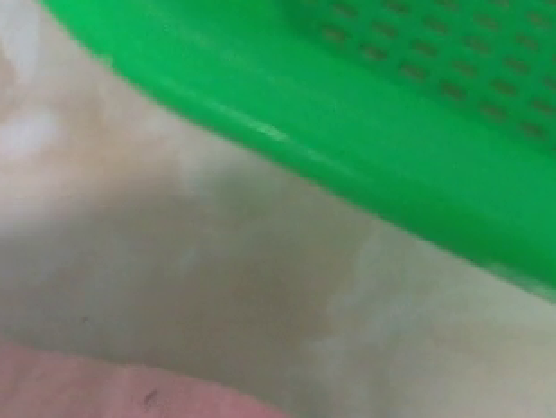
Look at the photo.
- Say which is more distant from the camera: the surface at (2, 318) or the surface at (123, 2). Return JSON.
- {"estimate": "surface at (2, 318)"}
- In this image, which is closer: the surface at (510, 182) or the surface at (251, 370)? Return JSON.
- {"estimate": "surface at (510, 182)"}
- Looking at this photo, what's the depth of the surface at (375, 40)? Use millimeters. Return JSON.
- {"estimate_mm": 192}
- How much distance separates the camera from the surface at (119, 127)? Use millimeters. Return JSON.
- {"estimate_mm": 196}
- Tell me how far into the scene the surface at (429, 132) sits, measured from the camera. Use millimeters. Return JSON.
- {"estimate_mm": 95}
